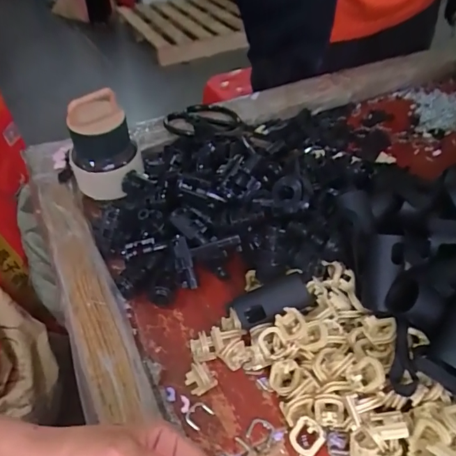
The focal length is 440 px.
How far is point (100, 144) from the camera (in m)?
0.455
